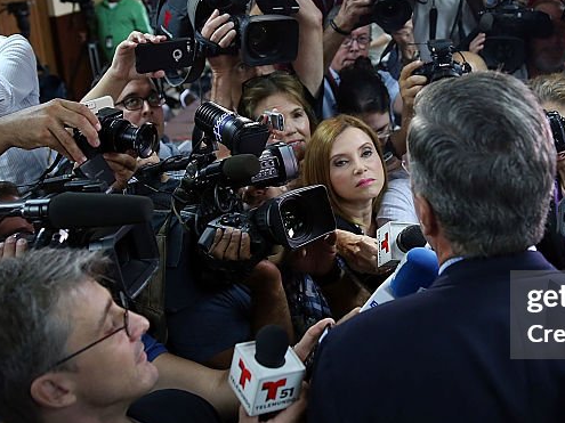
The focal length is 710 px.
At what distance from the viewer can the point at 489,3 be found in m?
2.70

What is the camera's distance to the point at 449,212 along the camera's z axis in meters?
0.96

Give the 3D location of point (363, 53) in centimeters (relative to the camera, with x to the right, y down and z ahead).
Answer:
(36, -70, 310)

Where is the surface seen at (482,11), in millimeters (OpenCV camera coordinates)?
(792, -797, 2732)

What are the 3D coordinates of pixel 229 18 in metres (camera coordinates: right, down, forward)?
(-0.15, -0.57, 2.13)

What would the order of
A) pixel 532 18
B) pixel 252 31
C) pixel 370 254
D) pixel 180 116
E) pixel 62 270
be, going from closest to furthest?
pixel 62 270 → pixel 370 254 → pixel 252 31 → pixel 532 18 → pixel 180 116

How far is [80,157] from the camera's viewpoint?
1440 mm

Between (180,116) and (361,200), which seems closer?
(361,200)

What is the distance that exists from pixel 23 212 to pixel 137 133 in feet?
0.98

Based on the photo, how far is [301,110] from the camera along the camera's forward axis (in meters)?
2.29

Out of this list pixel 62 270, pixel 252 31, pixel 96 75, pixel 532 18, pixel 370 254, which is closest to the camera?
pixel 62 270

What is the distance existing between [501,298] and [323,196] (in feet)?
2.01

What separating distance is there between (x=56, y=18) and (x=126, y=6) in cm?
126

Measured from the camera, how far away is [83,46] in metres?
6.59

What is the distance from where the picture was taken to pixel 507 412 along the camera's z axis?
89cm

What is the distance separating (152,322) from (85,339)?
0.44 metres

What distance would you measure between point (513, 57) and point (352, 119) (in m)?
0.97

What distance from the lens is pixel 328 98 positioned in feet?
8.88

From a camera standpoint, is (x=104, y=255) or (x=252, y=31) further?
(x=252, y=31)

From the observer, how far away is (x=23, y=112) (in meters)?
1.44

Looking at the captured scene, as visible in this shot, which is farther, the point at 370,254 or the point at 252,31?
the point at 252,31

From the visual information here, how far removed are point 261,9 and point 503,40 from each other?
3.27 ft

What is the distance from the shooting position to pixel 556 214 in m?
1.24
